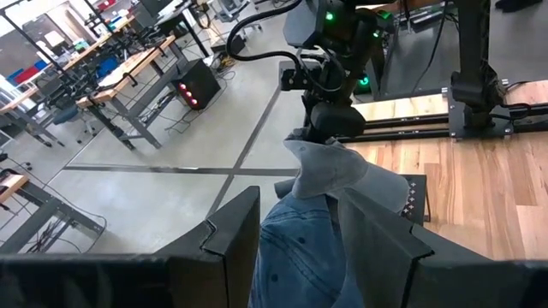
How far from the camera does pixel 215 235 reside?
6.7 centimetres

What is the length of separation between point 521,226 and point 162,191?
269.8 cm

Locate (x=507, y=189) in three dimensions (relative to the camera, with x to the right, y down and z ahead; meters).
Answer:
(0.487, 0.070, 0.576)

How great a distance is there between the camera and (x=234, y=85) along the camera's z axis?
12.109 ft

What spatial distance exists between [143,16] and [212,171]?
2371 millimetres

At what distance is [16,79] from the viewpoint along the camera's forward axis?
3.868 metres

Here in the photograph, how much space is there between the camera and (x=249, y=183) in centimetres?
222.5

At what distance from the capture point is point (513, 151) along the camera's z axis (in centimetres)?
62.6

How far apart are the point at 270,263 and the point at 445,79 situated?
2195 millimetres

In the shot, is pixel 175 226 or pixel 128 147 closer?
pixel 175 226

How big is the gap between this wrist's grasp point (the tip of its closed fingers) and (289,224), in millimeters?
249

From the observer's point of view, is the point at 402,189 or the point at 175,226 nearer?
the point at 402,189

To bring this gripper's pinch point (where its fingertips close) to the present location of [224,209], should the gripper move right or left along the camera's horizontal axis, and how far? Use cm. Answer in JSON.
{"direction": "left", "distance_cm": 2.5}

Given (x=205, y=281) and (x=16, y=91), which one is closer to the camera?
(x=205, y=281)

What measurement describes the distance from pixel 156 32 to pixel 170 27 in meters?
0.195

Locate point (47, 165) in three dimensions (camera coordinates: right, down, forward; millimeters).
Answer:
(-3574, 145, 4290)

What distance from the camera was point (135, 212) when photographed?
264.9 cm

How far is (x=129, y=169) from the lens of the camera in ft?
10.920

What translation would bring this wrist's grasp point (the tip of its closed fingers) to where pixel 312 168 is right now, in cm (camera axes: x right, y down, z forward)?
(3.5, -0.3, 23.7)

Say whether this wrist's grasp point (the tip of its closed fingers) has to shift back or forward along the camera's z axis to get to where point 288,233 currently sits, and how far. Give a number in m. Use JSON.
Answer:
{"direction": "forward", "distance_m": 0.240}

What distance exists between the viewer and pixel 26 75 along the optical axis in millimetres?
3938

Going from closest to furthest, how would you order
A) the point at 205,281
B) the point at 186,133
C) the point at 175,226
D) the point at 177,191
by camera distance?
the point at 205,281 < the point at 175,226 < the point at 177,191 < the point at 186,133

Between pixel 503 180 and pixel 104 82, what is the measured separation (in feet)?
11.598

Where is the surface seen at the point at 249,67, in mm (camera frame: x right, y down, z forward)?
(-369, -1254, 3894)

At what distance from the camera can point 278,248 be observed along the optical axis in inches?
13.98

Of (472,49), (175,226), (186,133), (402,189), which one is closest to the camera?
(402,189)

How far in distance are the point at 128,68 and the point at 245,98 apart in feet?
4.296
